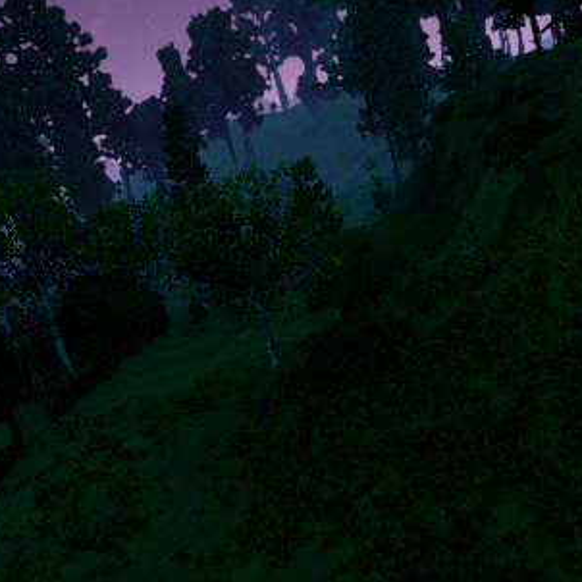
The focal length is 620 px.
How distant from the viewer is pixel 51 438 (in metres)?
34.6

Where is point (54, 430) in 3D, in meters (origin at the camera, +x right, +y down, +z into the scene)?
(-14.32, 8.50, 35.73)

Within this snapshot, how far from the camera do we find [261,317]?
27780 mm

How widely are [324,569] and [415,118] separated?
74.6 meters

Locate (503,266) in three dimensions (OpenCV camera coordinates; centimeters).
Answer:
(982, -98, 2976)

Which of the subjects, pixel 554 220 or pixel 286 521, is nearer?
pixel 286 521

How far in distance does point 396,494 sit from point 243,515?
5525mm

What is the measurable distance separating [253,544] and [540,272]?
55.9ft

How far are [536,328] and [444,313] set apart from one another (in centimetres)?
573

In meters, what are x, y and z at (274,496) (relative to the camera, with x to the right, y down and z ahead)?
(-0.62, 7.10, 20.67)

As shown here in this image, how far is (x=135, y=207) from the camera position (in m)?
65.1

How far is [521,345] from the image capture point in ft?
75.2

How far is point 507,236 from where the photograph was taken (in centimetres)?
3160

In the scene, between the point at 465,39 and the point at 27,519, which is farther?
the point at 465,39

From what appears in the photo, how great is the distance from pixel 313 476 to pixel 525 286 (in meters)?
12.9

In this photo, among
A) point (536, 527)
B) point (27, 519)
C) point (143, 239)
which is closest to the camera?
point (536, 527)

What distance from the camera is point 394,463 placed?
64.3ft

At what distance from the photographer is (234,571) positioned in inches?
703

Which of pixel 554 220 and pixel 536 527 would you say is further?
pixel 554 220

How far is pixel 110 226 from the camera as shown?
4155 centimetres

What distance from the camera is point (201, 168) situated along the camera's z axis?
249 ft

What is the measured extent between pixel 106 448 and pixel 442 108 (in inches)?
1637

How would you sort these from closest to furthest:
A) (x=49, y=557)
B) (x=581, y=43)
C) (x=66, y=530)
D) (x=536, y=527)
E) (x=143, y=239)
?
(x=536, y=527), (x=49, y=557), (x=66, y=530), (x=581, y=43), (x=143, y=239)
